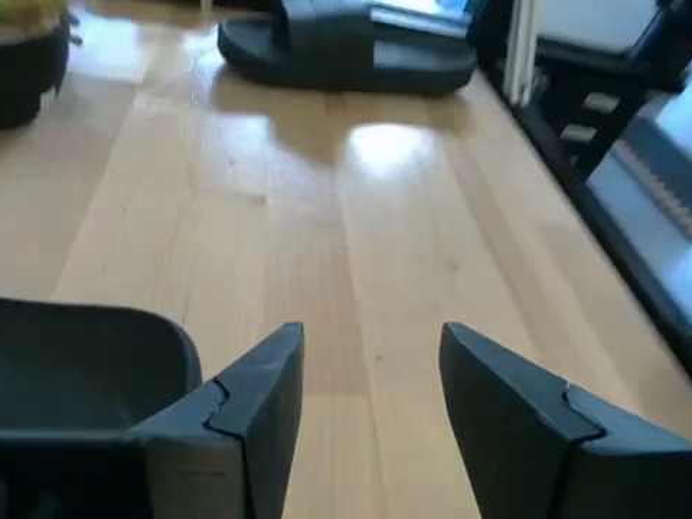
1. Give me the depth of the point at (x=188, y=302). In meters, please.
roughly 0.208 meters
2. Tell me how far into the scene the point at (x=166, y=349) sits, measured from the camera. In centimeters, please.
roughly 18.0 centimeters
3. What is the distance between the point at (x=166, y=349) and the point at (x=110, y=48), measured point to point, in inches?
roughly 11.7 inches
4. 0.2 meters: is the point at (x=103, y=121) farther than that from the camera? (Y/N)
Y
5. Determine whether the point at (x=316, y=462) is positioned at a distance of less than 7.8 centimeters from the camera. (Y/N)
N
